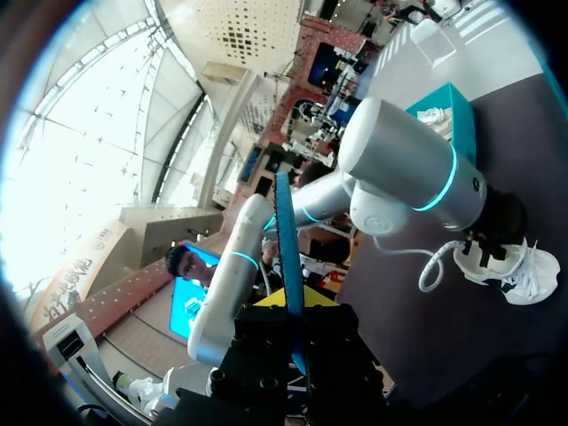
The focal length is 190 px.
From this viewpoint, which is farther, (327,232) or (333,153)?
(333,153)

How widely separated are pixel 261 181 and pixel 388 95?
5769 millimetres

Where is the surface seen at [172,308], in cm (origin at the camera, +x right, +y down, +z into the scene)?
(-118.3, 85.8, 133.1)

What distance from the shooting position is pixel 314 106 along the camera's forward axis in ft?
17.389

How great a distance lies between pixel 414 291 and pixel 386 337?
0.183 metres

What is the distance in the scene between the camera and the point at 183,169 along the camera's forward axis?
6.925 meters

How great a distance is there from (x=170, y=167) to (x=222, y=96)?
12.112ft

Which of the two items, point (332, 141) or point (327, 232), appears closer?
point (327, 232)

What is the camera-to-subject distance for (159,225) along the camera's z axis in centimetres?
496.5

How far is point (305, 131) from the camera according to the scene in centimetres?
595.9

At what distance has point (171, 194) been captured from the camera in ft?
21.818

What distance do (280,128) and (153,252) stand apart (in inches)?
254.73

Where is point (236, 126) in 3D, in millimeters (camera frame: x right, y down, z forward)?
(-2719, -4106, 7348)

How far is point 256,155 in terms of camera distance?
7.202 metres

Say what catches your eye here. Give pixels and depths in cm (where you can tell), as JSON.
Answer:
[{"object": "white shoe", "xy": [519, 276]}, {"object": "insole", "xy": [286, 240]}, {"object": "dark desk", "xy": [426, 329], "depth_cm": 35.1}]

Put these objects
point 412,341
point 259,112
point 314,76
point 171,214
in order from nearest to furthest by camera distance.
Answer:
point 412,341
point 314,76
point 171,214
point 259,112

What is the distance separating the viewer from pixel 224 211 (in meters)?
7.821

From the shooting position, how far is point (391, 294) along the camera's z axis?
1.838 ft
